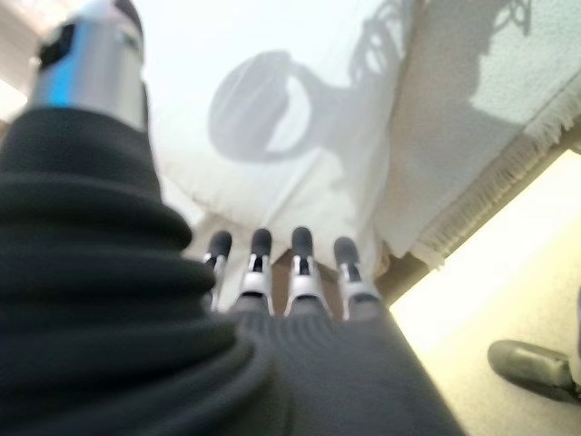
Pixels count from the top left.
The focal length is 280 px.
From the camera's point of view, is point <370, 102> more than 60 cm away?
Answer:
no
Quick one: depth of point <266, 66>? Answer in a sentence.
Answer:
The z-distance from the camera to point <266, 66> is 39.1 cm.
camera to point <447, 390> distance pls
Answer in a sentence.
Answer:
Relative to the camera, point <447, 390> sits at a depth of 47.6 cm.
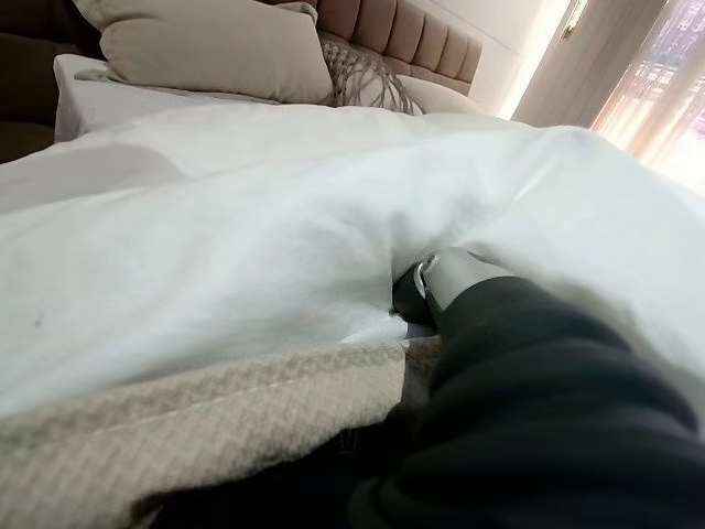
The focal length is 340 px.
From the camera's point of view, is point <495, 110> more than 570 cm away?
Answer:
no
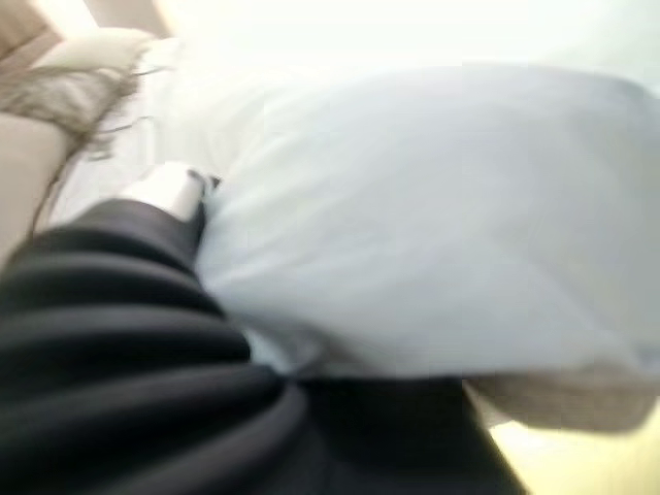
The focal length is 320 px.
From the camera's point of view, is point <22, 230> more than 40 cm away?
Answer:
yes
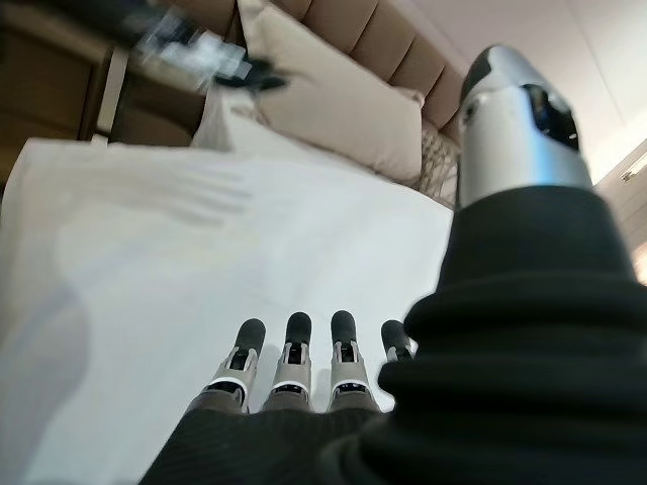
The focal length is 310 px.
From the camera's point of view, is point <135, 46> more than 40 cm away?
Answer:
no
